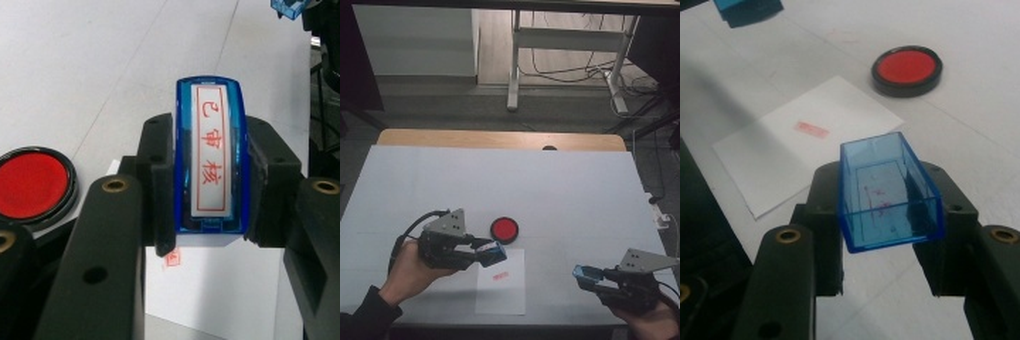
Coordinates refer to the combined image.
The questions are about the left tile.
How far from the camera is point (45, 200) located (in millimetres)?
225

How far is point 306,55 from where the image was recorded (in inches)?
14.47

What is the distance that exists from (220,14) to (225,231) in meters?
0.381

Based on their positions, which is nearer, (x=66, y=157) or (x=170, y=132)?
(x=170, y=132)

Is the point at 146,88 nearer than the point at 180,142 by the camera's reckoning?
No

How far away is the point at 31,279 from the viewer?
0.205 ft

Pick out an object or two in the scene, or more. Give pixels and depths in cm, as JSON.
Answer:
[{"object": "white label bearing red characters", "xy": [210, 152], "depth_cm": 9.7}]

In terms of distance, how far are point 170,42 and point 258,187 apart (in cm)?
31.4

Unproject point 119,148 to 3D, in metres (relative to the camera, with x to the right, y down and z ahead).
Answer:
(-0.043, -0.019, 0.271)

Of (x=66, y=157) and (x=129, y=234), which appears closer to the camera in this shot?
(x=129, y=234)

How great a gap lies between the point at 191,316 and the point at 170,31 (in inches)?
12.41

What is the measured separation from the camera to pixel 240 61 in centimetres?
35.0

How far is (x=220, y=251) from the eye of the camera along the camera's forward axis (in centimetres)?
22.5

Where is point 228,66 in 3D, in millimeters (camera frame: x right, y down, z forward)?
(67, -118, 344)

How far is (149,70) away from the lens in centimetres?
33.1

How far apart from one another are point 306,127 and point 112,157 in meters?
0.192

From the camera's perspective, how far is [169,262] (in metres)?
0.218

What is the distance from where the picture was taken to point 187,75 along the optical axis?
0.333 metres
